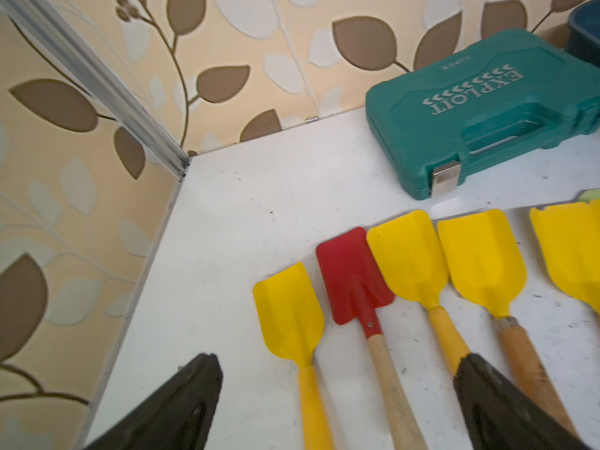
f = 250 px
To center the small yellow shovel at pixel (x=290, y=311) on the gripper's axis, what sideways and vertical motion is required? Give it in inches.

2.0 in to the left / 4.5 in down.

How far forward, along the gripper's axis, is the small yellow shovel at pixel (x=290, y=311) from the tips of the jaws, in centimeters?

14.2 cm.

